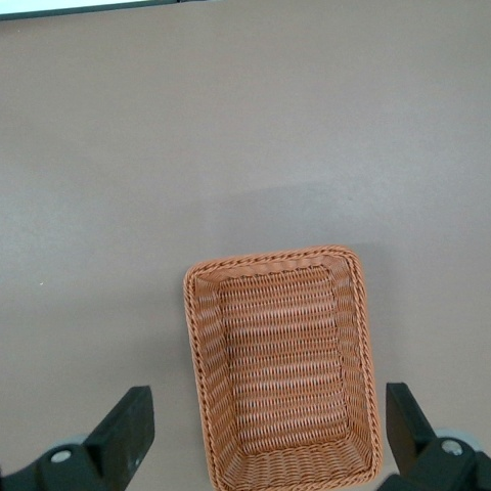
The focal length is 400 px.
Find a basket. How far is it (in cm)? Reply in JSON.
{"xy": [278, 327], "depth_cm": 59.8}
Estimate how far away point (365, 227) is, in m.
0.594
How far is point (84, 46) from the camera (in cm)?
58.0
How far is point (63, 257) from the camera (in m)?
0.596
